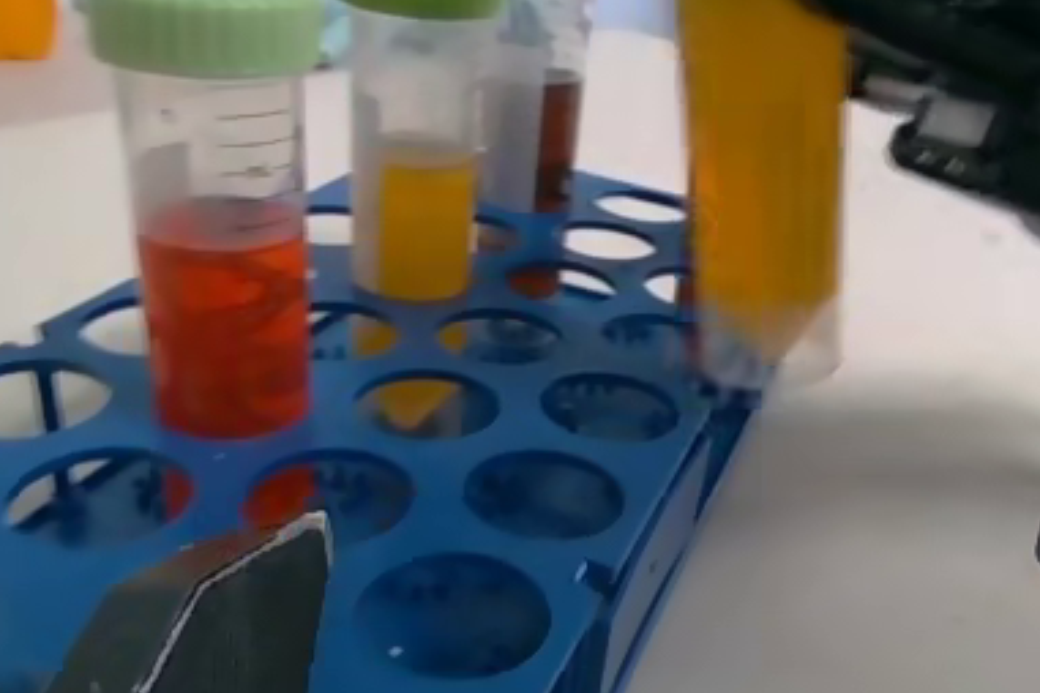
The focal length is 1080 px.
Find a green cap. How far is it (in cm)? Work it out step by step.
Location: (200, 17)
Edges: (88, 17), (320, 17)
Size in the image = 320 − 88 = 232 px
Actual size ≈ 3.3 cm
Depth = focal length × actual size ÷ size in the image = 1080 × 3.3 ÷ 232 = 15.4 cm
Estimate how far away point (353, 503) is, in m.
0.19
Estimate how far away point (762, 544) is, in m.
0.26
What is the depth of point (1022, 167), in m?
0.20
